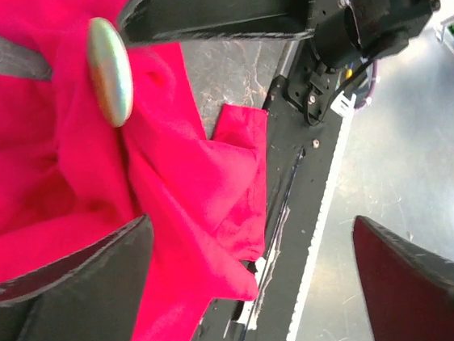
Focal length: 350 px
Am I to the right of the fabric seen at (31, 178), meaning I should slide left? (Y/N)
Y.
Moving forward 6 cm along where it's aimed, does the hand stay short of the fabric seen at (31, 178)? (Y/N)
Y.
